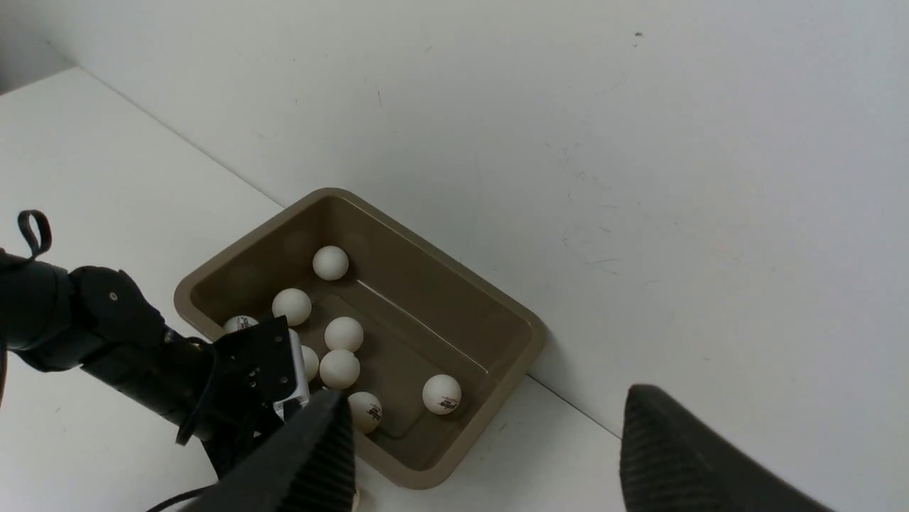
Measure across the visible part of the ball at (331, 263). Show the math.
True span ≈ 4.1 cm
Edges: (312, 263), (349, 263)
Span in the image = 349 - 312 = 37 px
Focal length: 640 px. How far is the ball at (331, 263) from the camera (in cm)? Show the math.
Depth = focal length · true span / span in the image = 640 · 4.1 / 37 = 70.9 cm
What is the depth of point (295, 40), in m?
0.644
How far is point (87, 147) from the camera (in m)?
0.821
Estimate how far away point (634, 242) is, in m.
0.549
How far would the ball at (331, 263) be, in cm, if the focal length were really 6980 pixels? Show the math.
Depth = focal length · true span / span in the image = 6980 · 4.1 / 37 = 773.5 cm
